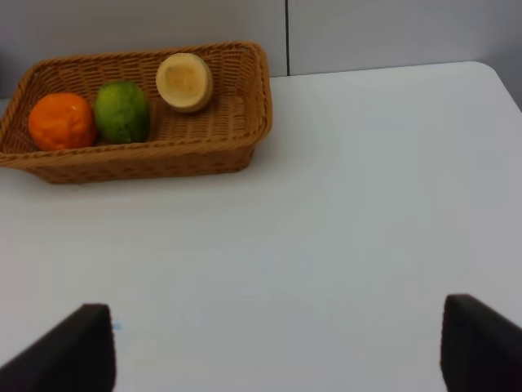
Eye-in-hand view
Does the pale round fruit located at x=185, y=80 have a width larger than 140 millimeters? nope
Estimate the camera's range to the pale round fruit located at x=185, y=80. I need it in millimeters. 570
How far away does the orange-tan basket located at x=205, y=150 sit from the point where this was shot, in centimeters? 48.4
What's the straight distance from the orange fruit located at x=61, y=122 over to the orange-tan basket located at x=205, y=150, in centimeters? 16.1
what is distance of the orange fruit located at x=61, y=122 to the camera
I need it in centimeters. 51.9
